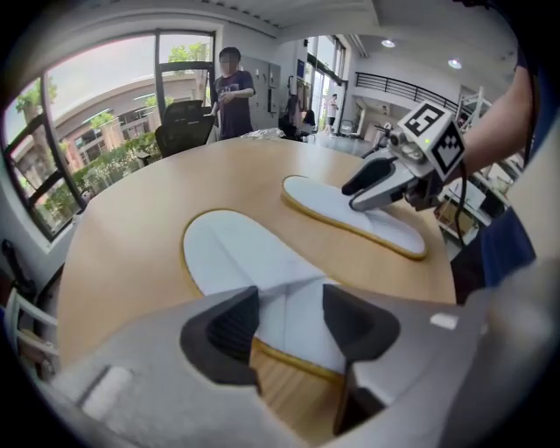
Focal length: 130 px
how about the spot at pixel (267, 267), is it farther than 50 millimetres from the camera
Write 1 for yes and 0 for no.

1

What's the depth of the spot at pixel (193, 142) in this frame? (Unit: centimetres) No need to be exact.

~82 centimetres.

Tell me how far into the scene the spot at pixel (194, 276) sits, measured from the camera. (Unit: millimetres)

~97 millimetres.

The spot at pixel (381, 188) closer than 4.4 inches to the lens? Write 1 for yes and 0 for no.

0

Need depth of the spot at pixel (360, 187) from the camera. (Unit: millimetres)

~194 millimetres.

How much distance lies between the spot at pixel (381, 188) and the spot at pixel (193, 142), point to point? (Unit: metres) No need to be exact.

~1.25 metres.

